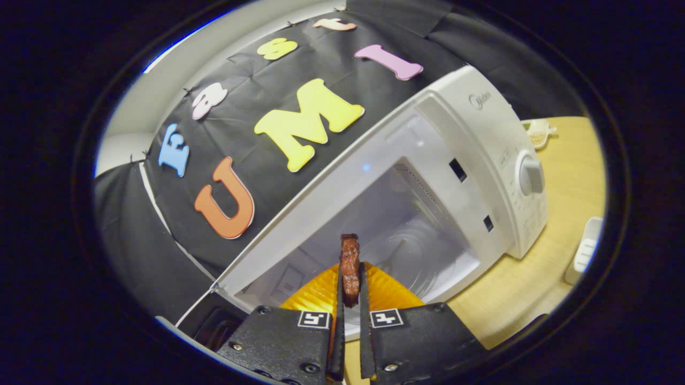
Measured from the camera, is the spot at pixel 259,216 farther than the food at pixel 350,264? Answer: Yes.
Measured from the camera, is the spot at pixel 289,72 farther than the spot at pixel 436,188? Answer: Yes.
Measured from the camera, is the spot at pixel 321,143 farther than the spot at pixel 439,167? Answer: Yes.
